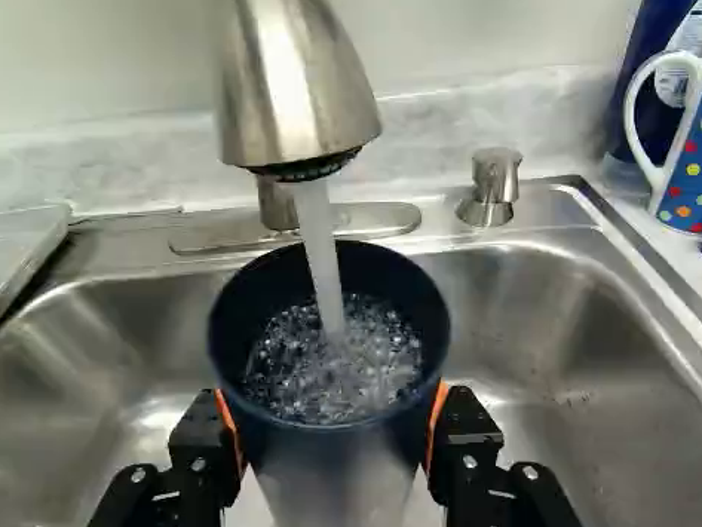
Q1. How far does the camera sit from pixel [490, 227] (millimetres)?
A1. 352 millimetres

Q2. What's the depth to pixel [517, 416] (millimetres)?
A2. 388 millimetres

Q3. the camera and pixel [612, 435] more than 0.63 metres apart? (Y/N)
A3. N

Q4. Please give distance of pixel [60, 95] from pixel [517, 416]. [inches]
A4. 23.9 inches

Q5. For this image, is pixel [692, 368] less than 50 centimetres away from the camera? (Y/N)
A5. Y

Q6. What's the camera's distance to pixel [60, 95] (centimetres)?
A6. 38.4 centimetres

